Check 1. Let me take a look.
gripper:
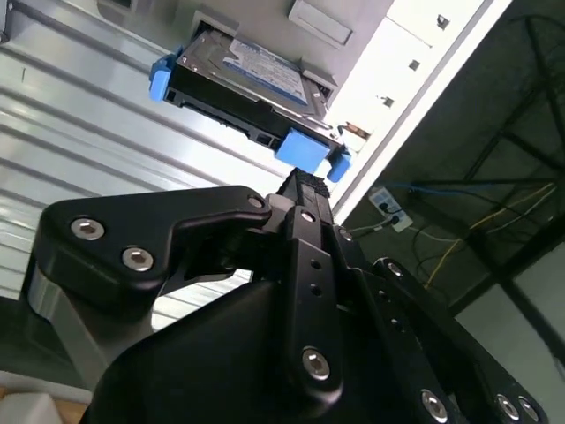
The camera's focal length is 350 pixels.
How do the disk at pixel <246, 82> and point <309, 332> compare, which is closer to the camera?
point <309, 332>

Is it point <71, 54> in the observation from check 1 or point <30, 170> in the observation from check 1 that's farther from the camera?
point <30, 170> in the observation from check 1

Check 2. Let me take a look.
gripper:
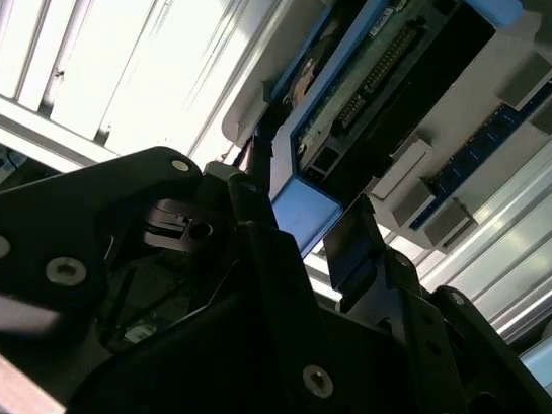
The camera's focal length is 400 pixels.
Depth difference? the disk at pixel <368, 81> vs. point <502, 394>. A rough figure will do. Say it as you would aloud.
twenty-six millimetres

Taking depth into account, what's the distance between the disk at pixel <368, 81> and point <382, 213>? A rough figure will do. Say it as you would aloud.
two hundred five millimetres

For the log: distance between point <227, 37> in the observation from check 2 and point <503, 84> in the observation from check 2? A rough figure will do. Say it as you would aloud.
one hundred eighty-five millimetres

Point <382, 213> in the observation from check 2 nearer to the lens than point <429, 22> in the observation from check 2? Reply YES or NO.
NO

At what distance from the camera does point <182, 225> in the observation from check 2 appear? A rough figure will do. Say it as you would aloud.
one hundred six millimetres

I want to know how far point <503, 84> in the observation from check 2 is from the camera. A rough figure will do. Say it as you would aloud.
two hundred sixty-six millimetres

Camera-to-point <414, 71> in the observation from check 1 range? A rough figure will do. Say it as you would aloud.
three hundred thirty-one millimetres

